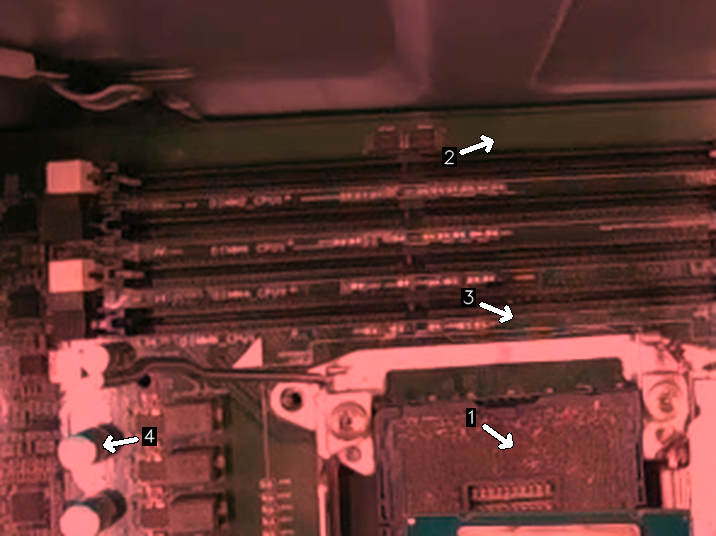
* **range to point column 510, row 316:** 21.3 cm
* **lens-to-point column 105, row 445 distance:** 21.8 cm
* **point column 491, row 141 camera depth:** 21.4 cm
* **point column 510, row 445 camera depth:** 21.0 cm
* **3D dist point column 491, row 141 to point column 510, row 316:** 3.9 cm
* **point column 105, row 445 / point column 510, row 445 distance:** 8.8 cm
